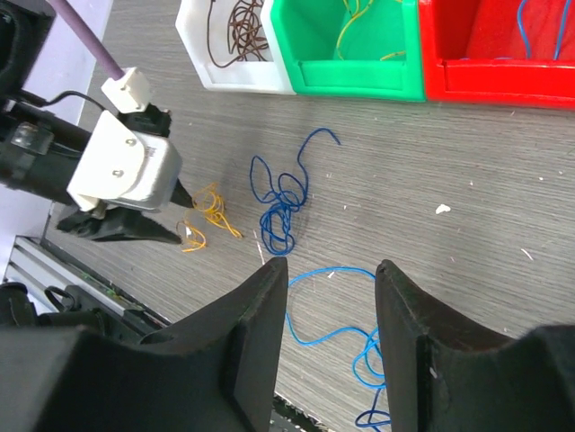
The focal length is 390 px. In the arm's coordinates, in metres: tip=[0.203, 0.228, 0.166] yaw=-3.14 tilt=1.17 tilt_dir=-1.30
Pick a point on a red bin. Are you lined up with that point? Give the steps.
Red bin: at (526, 85)
Spot straight below the gripper: (444, 286)
Gap right in the picture ≈ 0.069 m
Gap up in the picture ≈ 0.116 m
Picture right, in the arm's axes = (cos(yaw), sin(yaw)) = (cos(-3.14), sin(-3.14)) = (-1.000, -0.002)
Picture up, in the arm's axes = (-sin(yaw), cos(yaw)) = (0.002, -1.000)
Move = gap right · picture right + gap up · picture up = 0.069 · (-1.000, -0.002) + 0.116 · (0.002, -1.000) = (-0.069, -0.116) m
New position = tip + move = (0.203, 0.228) + (-0.069, -0.116) = (0.134, 0.112) m
Length of the move = √((-0.069)² + (-0.116)²) = 0.135 m
Lined up (within 0.02 m)? 0.135 ≥ 0.02, so no
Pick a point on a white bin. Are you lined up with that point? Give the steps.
White bin: at (230, 79)
Spot straight below the gripper: (444, 286)
Gap right in the picture ≈ -0.182 m
Gap up in the picture ≈ 0.198 m
Picture right, in the arm's axes = (cos(yaw), sin(yaw)) = (cos(-3.14), sin(-3.14)) = (-1.000, -0.002)
Picture up, in the arm's axes = (-sin(yaw), cos(yaw)) = (0.002, -1.000)
Move = gap right · picture right + gap up · picture up = -0.182 · (-1.000, -0.002) + 0.198 · (0.002, -1.000) = (0.182, -0.198) m
New position = tip + move = (0.203, 0.228) + (0.182, -0.198) = (0.385, 0.030) m
Length of the move = √(0.182² + (-0.198)²) = 0.269 m
Lined up (within 0.02 m)? 0.269 ≥ 0.02, so no
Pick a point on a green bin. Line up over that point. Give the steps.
Green bin: at (356, 79)
Spot straight below the gripper: (444, 286)
Gap right in the picture ≈ -0.046 m
Gap up in the picture ≈ 0.155 m
Picture right, in the arm's axes = (cos(yaw), sin(yaw)) = (cos(-3.14), sin(-3.14)) = (-1.000, -0.002)
Picture up, in the arm's axes = (-sin(yaw), cos(yaw)) = (0.002, -1.000)
Move = gap right · picture right + gap up · picture up = -0.046 · (-1.000, -0.002) + 0.155 · (0.002, -1.000) = (0.046, -0.155) m
New position = tip + move = (0.203, 0.228) + (0.046, -0.155) = (0.249, 0.073) m
Length of the move = √(0.046² + (-0.155)²) = 0.162 m
Lined up before moving (within 0.02 m)? 0.162 ≥ 0.02, so no
